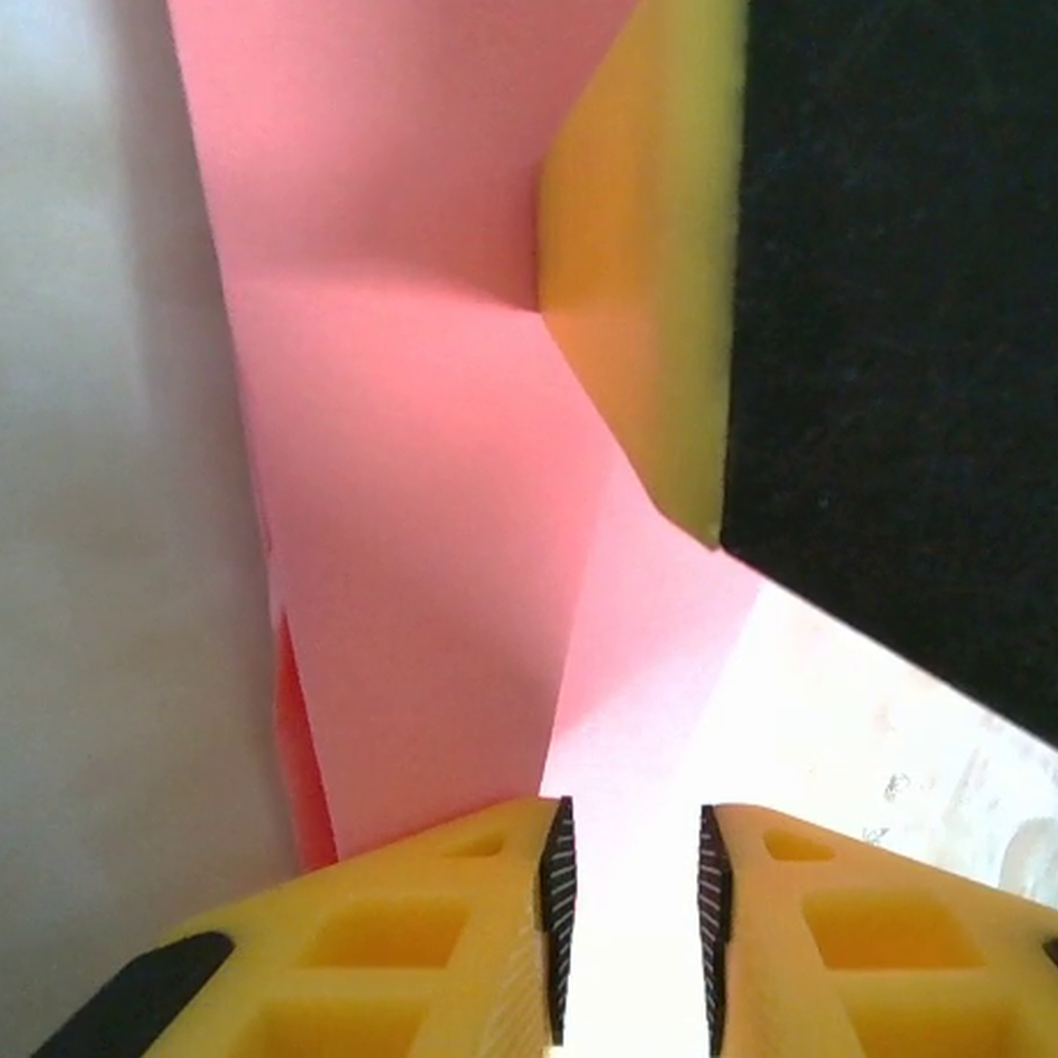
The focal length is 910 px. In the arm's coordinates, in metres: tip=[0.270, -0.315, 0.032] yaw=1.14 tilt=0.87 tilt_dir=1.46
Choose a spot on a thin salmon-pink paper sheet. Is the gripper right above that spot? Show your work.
Thin salmon-pink paper sheet: at (479, 576)
Where the gripper would land: (527, 787)
Error right in the picture ≈ -0.006 m
Error up in the picture ≈ 0.027 m
Picture right, in the arm's axes = (cos(yaw), sin(yaw)) = (cos(1.14), sin(1.14)) = (0.418, 0.909)
Picture up, in the arm's axes = (-sin(yaw), cos(yaw)) = (-0.909, 0.418)
Move = error right · picture right + error up · picture up = -0.006 · (0.418, 0.909) + 0.027 · (-0.909, 0.418) = (-0.027, 0.006) m
Goal = tip + move = (0.270, -0.315) + (-0.027, 0.006) = (0.243, -0.309) m
Distance to move = √((-0.027)² + 0.006²) = 0.028 m
Lined up (within 0.02 m)? 0.028 ≥ 0.02, so no
